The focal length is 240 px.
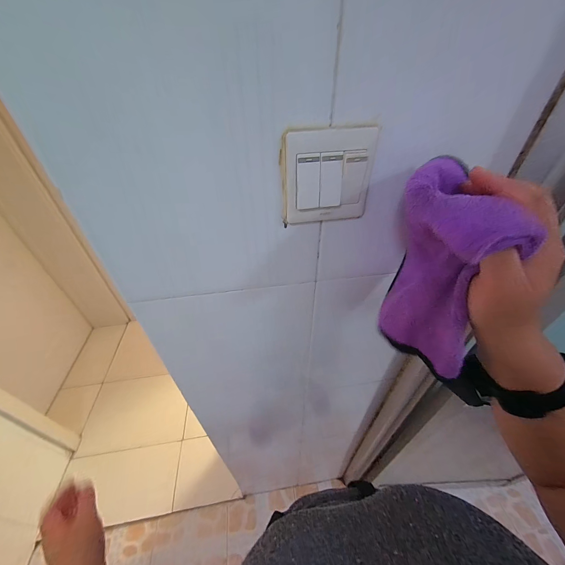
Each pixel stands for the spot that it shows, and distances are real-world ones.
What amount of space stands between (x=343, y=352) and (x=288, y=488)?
0.65 metres

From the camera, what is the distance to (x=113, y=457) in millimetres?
1149

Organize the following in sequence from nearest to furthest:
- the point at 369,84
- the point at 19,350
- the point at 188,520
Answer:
1. the point at 369,84
2. the point at 188,520
3. the point at 19,350

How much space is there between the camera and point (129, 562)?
0.90 m

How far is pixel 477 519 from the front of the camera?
210 mm

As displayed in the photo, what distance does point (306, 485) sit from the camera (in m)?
1.09

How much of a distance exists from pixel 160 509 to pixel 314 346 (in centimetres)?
94.5

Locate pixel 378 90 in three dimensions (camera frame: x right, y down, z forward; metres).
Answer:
(0.143, -0.287, 0.361)

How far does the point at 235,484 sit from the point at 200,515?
16.8cm

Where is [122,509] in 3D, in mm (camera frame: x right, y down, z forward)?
(-666, 946, 1009)

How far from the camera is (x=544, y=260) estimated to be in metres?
0.18

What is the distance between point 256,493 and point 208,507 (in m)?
0.20

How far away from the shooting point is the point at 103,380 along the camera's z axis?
1.41 metres

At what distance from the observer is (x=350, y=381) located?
119.9 cm

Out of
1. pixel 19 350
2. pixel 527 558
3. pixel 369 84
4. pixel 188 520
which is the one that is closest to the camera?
pixel 527 558

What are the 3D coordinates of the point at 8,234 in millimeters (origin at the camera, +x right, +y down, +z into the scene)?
(-1324, -232, 1172)

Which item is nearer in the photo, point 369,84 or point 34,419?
point 369,84

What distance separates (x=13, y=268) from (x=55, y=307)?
0.28 meters

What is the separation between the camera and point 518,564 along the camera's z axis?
17.6 cm

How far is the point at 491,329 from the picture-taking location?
0.720 ft

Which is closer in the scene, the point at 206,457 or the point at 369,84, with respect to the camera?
the point at 369,84

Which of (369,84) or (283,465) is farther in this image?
(283,465)

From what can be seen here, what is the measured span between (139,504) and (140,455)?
0.631ft
